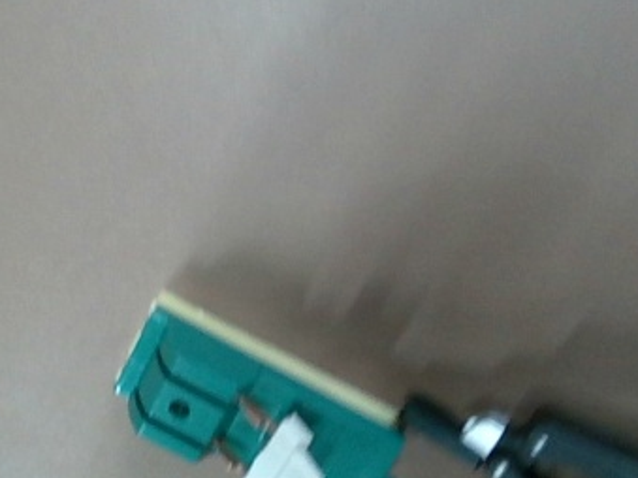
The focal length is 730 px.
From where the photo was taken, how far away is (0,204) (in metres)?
0.307

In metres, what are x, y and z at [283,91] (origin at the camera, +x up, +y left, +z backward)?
(0.059, 0.015, -0.293)

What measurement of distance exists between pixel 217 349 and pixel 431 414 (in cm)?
9.3

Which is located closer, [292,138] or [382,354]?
[292,138]

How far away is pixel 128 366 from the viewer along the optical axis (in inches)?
11.70

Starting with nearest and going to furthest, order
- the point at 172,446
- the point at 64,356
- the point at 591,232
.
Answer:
the point at 172,446 < the point at 591,232 < the point at 64,356

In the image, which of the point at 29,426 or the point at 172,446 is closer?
the point at 172,446

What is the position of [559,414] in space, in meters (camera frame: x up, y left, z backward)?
(-0.068, -0.092, -0.295)

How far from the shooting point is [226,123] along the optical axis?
0.296 m

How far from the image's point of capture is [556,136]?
0.295 meters

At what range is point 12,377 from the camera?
32.8 centimetres

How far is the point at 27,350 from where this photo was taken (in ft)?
1.064

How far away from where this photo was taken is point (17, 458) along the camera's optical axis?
0.339 meters

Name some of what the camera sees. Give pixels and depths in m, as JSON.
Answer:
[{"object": "switch", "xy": [258, 411], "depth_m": 0.287}]

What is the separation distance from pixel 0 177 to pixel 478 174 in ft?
0.659

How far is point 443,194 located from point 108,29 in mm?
151

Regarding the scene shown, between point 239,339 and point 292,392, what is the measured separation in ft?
0.113

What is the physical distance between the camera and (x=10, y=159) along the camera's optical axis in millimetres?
302
